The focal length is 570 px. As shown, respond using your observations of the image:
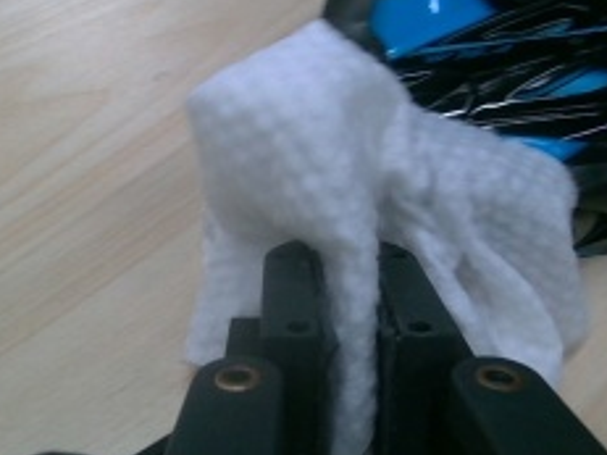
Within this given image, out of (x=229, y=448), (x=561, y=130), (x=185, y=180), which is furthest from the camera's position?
(x=185, y=180)

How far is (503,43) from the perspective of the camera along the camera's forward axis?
0.11m

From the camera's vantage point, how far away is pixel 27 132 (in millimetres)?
136

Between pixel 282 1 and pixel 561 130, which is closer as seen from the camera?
pixel 561 130

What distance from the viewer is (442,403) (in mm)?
67

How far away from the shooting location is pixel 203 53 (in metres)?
0.15

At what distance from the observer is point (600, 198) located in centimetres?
10.8

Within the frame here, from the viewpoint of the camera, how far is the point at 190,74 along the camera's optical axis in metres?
0.15

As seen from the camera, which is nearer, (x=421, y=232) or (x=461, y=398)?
(x=461, y=398)

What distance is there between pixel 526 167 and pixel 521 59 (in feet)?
0.11

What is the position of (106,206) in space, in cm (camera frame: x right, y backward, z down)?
(-4.4, -12.6, -0.5)

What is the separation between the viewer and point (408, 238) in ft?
0.29

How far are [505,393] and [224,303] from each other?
46 millimetres

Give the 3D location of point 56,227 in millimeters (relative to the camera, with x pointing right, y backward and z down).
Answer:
(-54, -122, 0)

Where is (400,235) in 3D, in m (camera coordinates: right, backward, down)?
(0.015, -0.088, 0.001)

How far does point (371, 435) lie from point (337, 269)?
23mm

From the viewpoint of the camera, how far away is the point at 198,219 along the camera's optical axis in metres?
0.12

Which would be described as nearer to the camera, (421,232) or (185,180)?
(421,232)

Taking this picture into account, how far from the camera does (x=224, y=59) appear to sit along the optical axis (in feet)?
0.50

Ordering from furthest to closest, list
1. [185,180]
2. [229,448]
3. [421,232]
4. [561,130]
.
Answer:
[185,180], [561,130], [421,232], [229,448]

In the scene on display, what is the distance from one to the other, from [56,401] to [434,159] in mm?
80

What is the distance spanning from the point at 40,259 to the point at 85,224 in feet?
0.04
